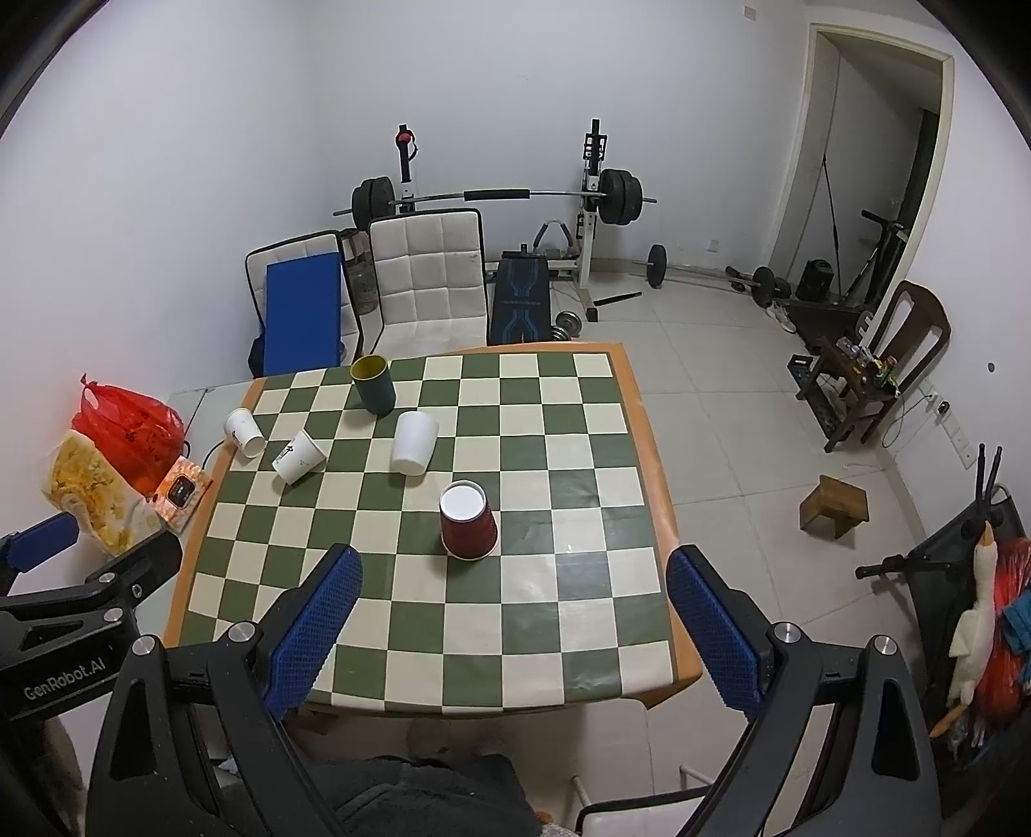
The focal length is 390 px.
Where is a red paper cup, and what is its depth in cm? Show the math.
Pixel: (468, 523)
Opposite edges: (440, 522), (494, 518)
Span in pixels = sqrt((494 - 440)**2 + (522 - 518)**2) = 54 px
Actual span ~ 7.6 cm
Distance from the camera = focal length * actual span / span in pixels = 390 * 7.6 / 54 = 54.9 cm
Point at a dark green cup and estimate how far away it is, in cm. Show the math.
Pixel: (374, 385)
Opposite edges: (364, 355), (384, 416)
Span in pixels = sqrt((384 - 364)**2 + (416 - 355)**2) = 64 px
Actual span ~ 13.2 cm
Distance from the camera = focal length * actual span / span in pixels = 390 * 13.2 / 64 = 80.4 cm
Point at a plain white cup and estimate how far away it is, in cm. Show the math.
Pixel: (414, 442)
Opposite edges: (407, 476), (421, 410)
Span in pixels = sqrt((421 - 407)**2 + (476 - 410)**2) = 67 px
Actual span ~ 12.4 cm
Distance from the camera = focal length * actual span / span in pixels = 390 * 12.4 / 67 = 72.2 cm
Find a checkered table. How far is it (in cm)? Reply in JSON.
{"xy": [451, 644], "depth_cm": 49.1}
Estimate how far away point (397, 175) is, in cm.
172.4
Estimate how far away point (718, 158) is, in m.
1.76
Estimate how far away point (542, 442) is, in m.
0.73
